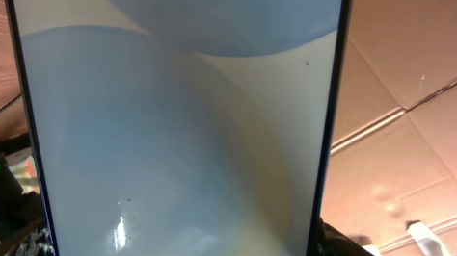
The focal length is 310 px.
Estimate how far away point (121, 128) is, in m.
0.077
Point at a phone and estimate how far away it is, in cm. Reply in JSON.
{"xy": [179, 42], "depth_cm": 7.1}
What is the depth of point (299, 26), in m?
0.068
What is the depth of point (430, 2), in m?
0.675
